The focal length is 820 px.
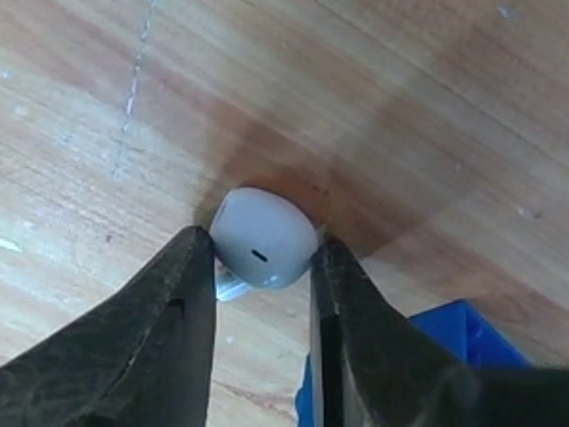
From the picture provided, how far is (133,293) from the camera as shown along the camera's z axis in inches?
4.34

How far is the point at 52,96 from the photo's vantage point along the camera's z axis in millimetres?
130

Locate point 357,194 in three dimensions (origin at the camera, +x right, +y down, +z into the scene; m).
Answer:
(0.012, -0.003, 0.139)

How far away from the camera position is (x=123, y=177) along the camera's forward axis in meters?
0.143

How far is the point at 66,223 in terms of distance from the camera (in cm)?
15.5

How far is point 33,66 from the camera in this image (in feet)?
0.413

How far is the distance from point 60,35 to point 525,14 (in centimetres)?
6.7

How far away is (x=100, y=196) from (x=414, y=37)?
0.214 ft

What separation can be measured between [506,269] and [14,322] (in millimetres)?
106

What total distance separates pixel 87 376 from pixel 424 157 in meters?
0.068

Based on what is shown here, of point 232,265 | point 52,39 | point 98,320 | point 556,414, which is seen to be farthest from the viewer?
point 232,265

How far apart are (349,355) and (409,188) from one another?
0.053m

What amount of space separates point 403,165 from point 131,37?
0.047m

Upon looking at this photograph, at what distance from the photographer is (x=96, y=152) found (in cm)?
13.9

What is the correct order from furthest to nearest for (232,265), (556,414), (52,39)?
(232,265), (52,39), (556,414)

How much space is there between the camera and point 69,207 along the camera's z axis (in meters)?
0.151

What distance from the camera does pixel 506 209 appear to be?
0.137 m

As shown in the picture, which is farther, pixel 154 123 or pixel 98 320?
pixel 154 123

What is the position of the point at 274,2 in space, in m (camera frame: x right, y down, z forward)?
(-0.001, -0.029, 0.111)

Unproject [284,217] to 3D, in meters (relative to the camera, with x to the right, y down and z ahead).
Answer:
(0.000, 0.000, 0.141)

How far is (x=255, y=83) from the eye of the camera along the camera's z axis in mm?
123

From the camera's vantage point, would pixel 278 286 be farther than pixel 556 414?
Yes

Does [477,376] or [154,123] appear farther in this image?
[154,123]
